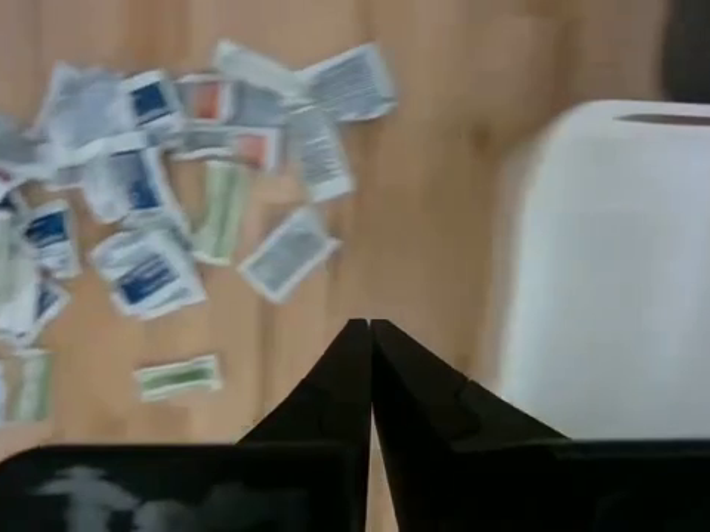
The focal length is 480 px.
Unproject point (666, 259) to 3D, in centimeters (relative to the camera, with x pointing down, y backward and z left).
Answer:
(-0.4, -29.9, -18.9)

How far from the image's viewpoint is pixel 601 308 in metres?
0.307

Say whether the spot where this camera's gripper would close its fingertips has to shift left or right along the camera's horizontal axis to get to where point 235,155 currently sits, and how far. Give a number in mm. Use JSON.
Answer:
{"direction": "left", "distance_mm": 75}

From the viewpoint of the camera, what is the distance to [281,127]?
0.910 ft

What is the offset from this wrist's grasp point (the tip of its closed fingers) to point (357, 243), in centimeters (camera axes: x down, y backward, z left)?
(-3.3, -18.9, 0.4)

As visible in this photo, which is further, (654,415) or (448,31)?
(654,415)

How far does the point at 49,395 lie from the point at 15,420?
3.3 centimetres

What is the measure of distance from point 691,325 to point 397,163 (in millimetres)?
207

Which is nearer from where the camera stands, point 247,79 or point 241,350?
point 247,79

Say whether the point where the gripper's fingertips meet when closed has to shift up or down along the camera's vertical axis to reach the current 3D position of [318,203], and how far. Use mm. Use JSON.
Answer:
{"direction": "up", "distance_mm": 57}

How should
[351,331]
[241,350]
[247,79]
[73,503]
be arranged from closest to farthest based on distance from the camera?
[73,503] → [351,331] → [247,79] → [241,350]

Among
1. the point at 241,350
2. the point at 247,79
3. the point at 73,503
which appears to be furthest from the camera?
the point at 241,350

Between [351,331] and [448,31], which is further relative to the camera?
[448,31]

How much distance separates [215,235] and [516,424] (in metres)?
0.254

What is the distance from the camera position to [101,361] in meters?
0.312

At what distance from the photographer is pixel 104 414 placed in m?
0.320

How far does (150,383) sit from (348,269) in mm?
154

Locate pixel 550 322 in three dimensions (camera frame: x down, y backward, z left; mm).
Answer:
(36, -309, -123)

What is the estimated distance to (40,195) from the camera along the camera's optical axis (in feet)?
0.932

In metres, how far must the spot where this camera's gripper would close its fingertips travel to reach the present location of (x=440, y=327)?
0.208

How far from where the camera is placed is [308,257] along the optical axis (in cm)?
29.6

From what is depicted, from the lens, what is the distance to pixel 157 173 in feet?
0.892

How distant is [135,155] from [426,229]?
17.7cm

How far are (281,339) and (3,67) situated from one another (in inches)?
9.22

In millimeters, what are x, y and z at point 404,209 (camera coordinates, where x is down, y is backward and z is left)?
(-35, -294, -30)

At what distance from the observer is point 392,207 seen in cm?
29.4

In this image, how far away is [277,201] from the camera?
29.0 centimetres
